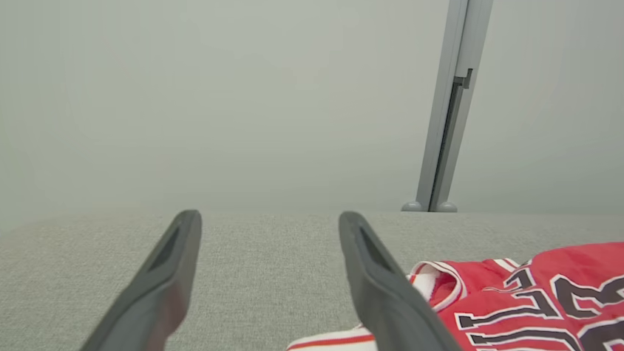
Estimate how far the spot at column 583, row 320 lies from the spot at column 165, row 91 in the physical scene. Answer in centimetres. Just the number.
68.7
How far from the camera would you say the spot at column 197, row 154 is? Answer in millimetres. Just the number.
735
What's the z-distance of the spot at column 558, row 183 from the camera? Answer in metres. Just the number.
0.768
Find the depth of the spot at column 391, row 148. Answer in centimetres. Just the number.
73.5
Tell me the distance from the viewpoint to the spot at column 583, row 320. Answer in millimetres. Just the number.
242
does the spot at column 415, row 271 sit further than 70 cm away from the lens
no
